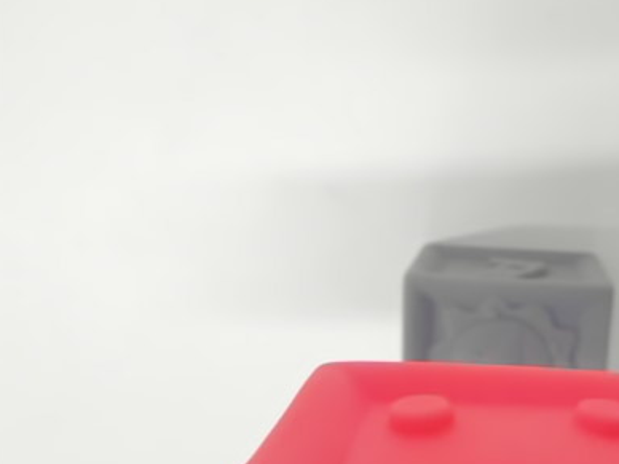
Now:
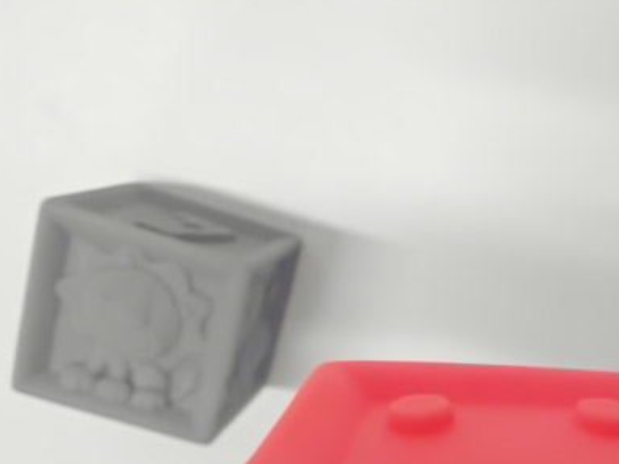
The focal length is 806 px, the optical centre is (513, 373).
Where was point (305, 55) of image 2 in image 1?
[570, 72]
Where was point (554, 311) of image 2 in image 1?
out of view
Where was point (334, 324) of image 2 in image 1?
out of view
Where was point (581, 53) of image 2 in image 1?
out of view
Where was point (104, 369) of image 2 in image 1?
hidden
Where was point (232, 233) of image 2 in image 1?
[545, 265]
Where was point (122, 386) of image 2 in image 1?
hidden
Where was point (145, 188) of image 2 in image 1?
[440, 247]
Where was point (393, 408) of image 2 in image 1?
moved
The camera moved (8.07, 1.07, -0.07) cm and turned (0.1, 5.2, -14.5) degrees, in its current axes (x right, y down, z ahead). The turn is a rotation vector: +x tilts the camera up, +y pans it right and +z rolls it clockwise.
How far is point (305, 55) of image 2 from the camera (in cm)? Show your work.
In image 1: (570, 72)
Lens distortion: small
With the camera's turn undone = (570, 72) rotated by (-0.1, -5.2, 14.5) degrees = (570, 90)
Disparity in x = 570 - 305 = 265 px
Pixels from centre = 570 - 513 = 57 px
Depth = (focal length * move right - pixels from centre * move ahead) / disparity = (806 * 8.07 - 57 * (-0.07)) / 265 = (6504.42 - (-3.99)) / 265 = 6508.41 / 265 = 24.6 cm
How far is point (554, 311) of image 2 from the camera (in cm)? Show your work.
In image 1: out of view, so can't triangulate
Depth: about 26.8 cm
